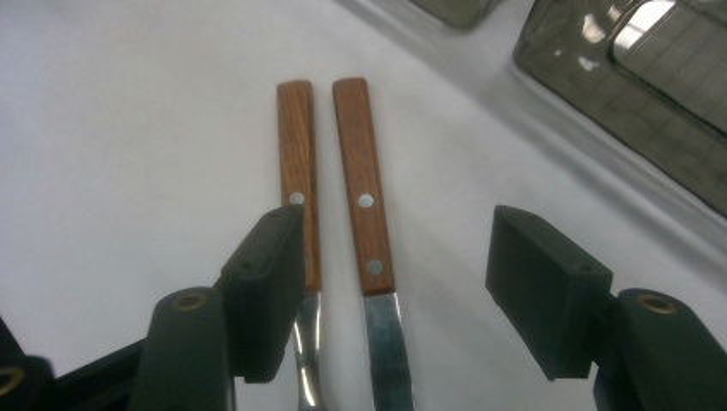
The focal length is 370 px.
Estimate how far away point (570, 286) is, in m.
0.068
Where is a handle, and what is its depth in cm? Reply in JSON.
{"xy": [357, 137], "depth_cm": 16.2}
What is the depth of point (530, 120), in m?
0.169
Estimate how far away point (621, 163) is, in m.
0.159
